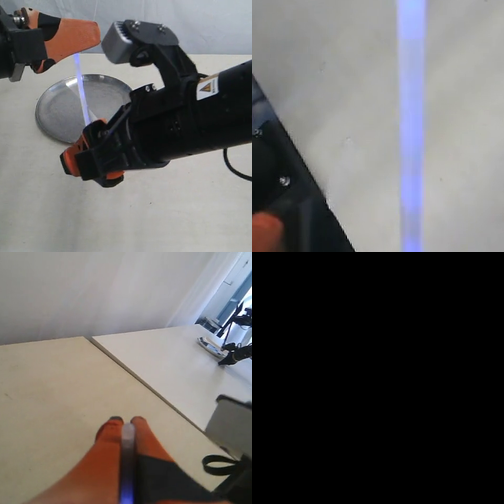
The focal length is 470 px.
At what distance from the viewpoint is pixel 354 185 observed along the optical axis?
0.446 m

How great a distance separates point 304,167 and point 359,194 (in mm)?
69

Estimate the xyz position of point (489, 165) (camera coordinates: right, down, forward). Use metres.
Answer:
(0.092, 0.033, 0.382)

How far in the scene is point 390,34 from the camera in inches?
19.74

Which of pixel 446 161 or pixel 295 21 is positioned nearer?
pixel 446 161

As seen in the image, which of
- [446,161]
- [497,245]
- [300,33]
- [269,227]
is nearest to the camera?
[269,227]

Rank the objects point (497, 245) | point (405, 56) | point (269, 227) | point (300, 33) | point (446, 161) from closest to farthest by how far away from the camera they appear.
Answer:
1. point (269, 227)
2. point (497, 245)
3. point (446, 161)
4. point (405, 56)
5. point (300, 33)

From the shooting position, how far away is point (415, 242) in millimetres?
391

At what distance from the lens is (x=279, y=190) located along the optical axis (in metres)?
0.462

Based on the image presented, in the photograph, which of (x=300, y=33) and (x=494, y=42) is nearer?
(x=494, y=42)

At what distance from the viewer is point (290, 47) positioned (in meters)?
0.577

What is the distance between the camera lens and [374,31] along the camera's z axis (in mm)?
515

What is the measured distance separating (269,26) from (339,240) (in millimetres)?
310

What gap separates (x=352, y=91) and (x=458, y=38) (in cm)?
12.5

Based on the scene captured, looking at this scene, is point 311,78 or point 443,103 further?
point 311,78

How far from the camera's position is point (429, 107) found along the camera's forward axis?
0.437 metres

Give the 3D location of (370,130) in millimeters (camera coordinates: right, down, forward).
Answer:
(-7, 5, 463)

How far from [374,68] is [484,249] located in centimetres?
22.4

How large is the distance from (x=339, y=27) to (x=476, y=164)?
25.2 centimetres

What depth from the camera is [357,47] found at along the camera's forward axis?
1.701 ft

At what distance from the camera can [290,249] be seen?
114mm

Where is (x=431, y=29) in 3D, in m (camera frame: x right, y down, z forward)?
(0.054, -0.098, 0.474)

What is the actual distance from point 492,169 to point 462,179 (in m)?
0.027
